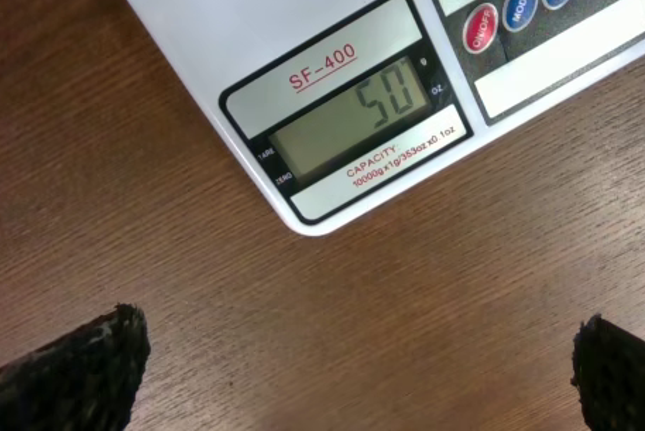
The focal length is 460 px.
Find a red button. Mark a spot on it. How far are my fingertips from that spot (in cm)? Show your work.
Where the fingertips would meet: pixel (364, 339), depth ≈ 9.5 cm
Red button: pixel (479, 30), depth ≈ 14.8 cm
Ahead = object depth − fingertip depth = 14.8 − 9.5 = 5.3 cm
Right of the fingertips ≈ 3.6 cm
Down from the fingertips ≈ -8.1 cm
Distance = √(ahead² + right² + down²) = √(5.3² + 3.6² + (-8.1)²) = 10.3 cm
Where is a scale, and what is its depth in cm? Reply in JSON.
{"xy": [370, 41], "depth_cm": 14.4}
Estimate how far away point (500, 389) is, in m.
0.22
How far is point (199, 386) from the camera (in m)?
0.20
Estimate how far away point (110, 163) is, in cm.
16.7
